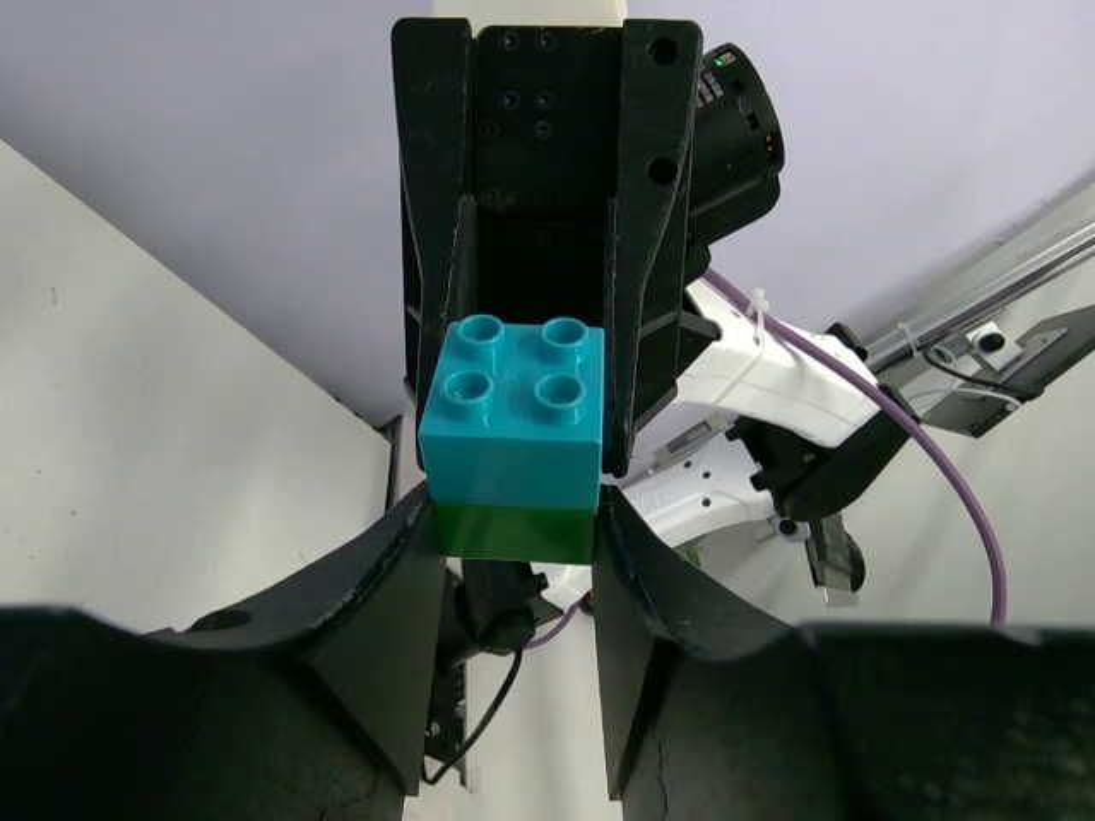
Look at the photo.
<question>The teal brick width, in inches? Leave out the unit.</question>
<answer>1.2</answer>
<question>The teal brick is how far from the camera, in inches? Leave out the unit.</question>
<answer>4.7</answer>
